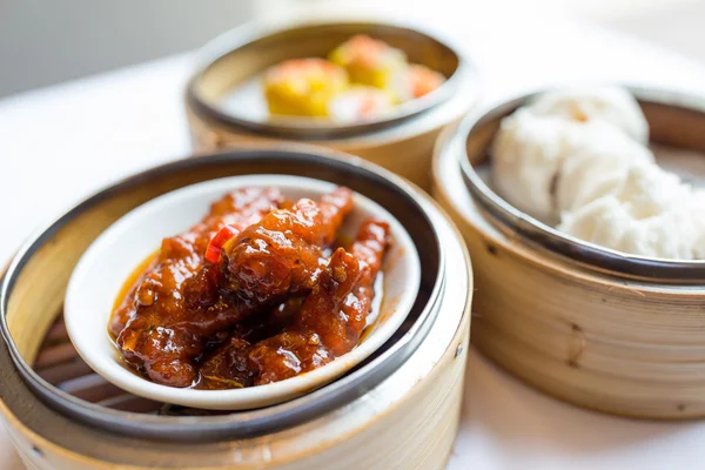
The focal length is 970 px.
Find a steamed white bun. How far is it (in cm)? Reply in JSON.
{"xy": [548, 155], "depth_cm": 43.5}
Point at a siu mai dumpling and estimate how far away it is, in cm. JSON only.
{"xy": [303, 87], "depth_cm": 53.5}
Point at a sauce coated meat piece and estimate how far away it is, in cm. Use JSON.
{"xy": [167, 287], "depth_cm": 35.0}
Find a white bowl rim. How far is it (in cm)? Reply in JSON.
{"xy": [244, 393], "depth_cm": 32.3}
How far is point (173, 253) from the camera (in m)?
0.36
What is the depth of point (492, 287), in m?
0.40
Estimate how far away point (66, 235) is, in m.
0.40
